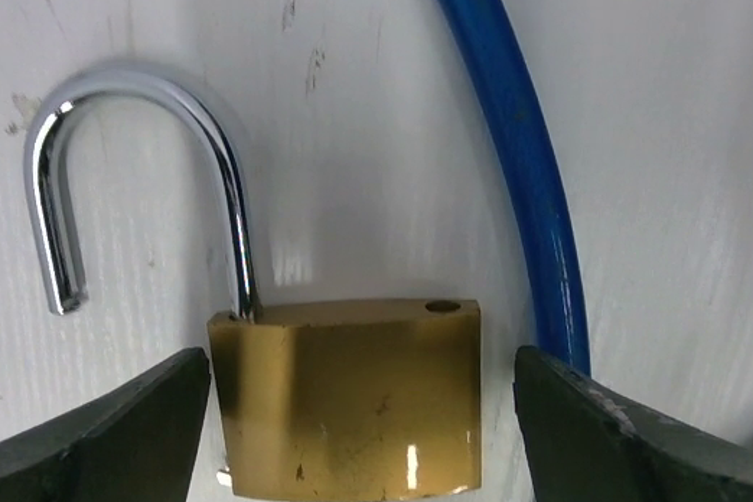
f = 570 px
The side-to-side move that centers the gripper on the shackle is 1.9 in left.
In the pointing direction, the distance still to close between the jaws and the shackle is 1.6 in.
